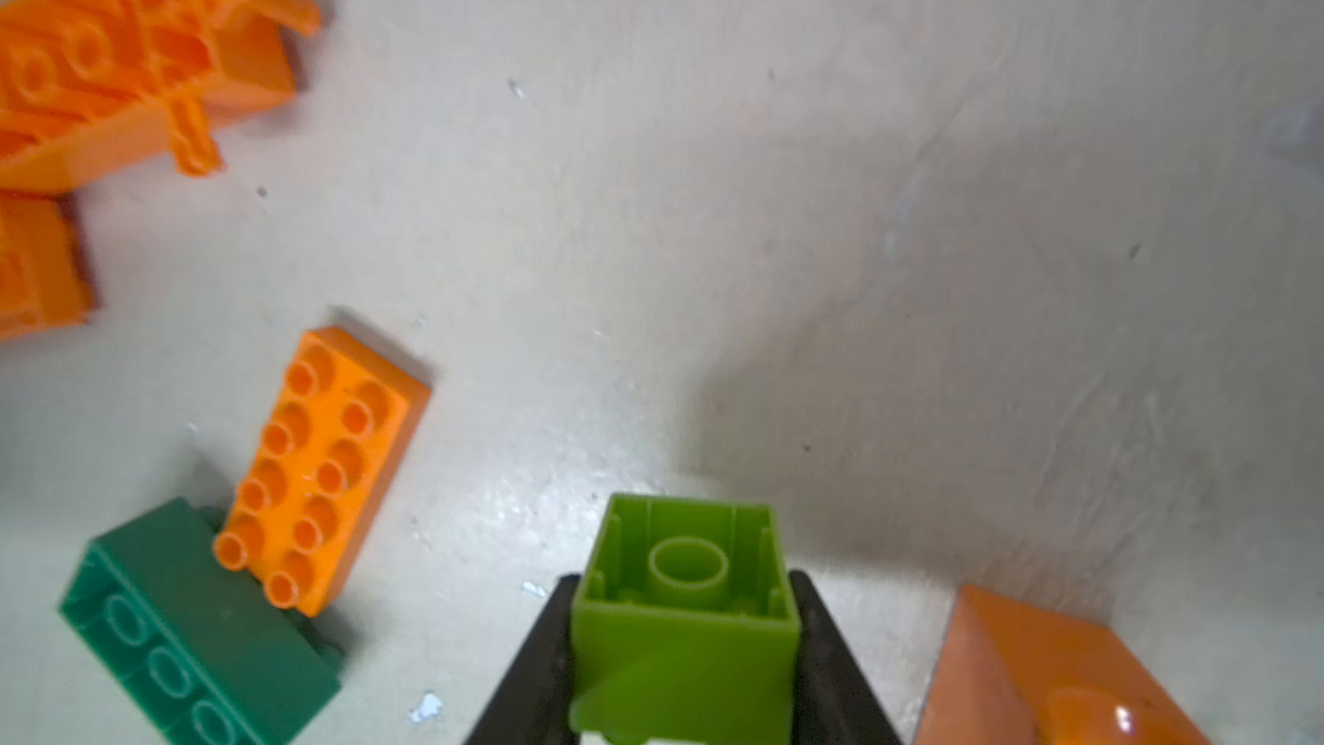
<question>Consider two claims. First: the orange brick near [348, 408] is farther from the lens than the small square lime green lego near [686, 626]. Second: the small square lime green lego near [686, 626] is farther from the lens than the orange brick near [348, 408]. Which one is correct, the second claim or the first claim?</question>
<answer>the first claim</answer>
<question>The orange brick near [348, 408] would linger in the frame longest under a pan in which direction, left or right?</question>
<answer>left</answer>
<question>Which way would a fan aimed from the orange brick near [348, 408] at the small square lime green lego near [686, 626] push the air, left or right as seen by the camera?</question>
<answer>right</answer>
